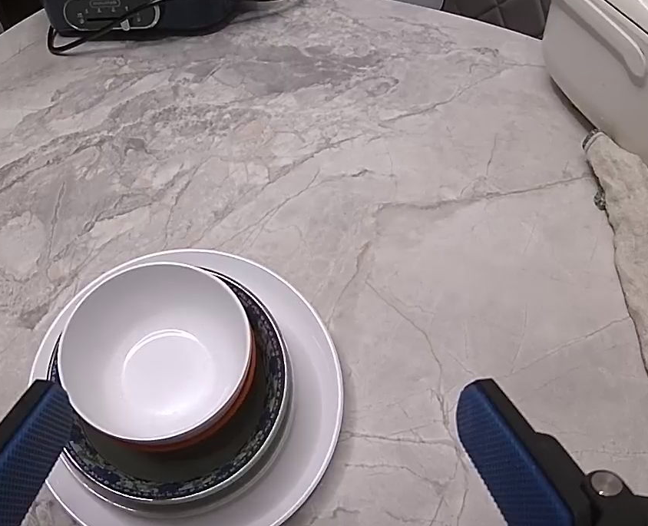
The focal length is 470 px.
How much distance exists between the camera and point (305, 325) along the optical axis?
320 mm

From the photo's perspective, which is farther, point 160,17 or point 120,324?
point 160,17

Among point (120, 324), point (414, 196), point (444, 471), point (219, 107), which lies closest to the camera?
point (120, 324)

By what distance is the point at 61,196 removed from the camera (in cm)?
40.8

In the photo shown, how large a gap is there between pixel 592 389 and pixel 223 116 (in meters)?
0.432

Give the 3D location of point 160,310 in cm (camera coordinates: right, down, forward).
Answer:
(-10.0, 3.0, 27.7)

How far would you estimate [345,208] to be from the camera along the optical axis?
1.330 feet

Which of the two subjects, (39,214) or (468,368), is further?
(39,214)

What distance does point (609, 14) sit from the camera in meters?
0.336

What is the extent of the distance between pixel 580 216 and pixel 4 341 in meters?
0.536

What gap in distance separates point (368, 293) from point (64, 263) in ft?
0.862

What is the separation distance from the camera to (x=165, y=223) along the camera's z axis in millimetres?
392

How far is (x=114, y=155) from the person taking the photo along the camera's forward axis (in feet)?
1.436

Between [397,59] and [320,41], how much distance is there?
0.101m

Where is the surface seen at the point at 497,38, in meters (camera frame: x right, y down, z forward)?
(0.252, -0.308, 0.575)

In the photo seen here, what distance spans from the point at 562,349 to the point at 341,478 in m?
0.198

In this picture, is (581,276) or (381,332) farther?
(581,276)

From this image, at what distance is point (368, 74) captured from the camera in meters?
0.514

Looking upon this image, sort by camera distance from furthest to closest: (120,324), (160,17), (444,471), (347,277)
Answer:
1. (160,17)
2. (347,277)
3. (444,471)
4. (120,324)

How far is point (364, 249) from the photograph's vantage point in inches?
15.08

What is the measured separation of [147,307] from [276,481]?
0.450 ft

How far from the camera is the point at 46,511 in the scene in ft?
0.843

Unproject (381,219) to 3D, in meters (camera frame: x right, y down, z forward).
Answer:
(0.050, -0.037, 0.399)
